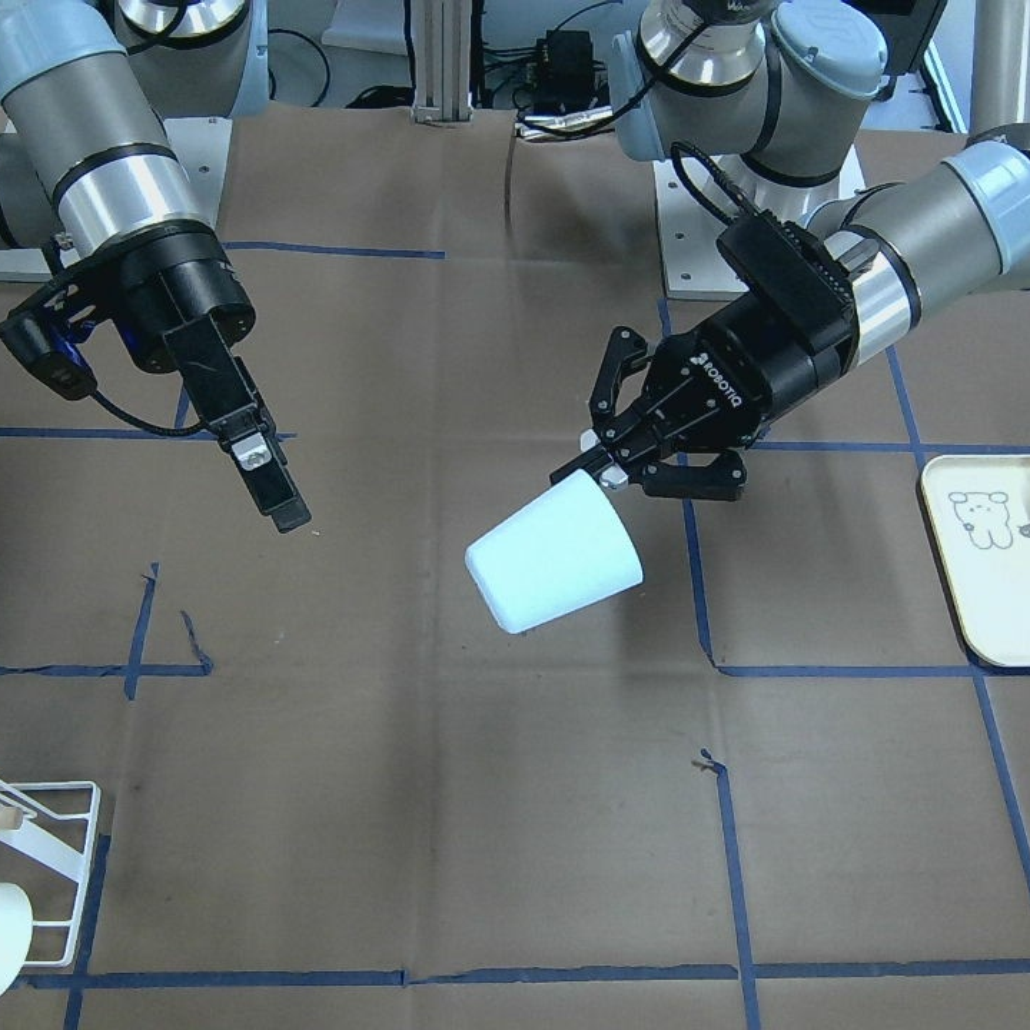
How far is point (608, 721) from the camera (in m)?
0.84
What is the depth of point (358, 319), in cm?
103.7
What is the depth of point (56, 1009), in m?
0.71
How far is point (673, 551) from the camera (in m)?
0.93
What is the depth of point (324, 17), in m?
2.33
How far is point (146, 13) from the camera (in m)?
0.88
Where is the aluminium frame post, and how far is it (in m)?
(442, 26), 1.090 m
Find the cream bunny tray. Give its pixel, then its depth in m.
(1024, 580), 0.919 m
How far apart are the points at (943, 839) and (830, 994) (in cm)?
15.8
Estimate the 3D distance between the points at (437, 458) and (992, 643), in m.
0.53
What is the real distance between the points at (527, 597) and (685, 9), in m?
0.58
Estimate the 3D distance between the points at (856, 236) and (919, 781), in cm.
47.3
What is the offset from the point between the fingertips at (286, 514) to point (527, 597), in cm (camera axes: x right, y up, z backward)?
13.8, -4.6, 1.9
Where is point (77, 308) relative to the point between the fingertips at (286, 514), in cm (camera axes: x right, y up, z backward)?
-11.8, 11.8, 0.6
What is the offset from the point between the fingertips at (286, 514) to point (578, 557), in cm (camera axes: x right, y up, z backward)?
16.7, -2.4, 2.0
